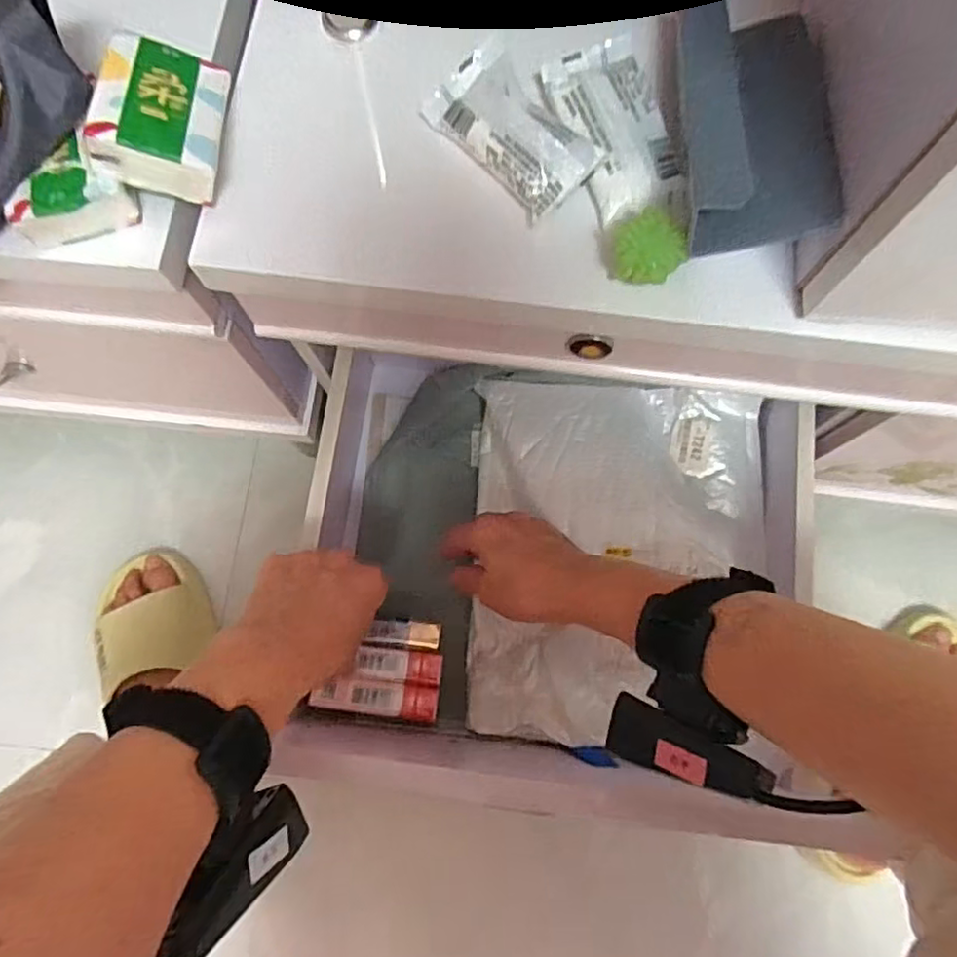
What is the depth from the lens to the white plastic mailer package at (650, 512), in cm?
48.6
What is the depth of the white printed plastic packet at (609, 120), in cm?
31.7
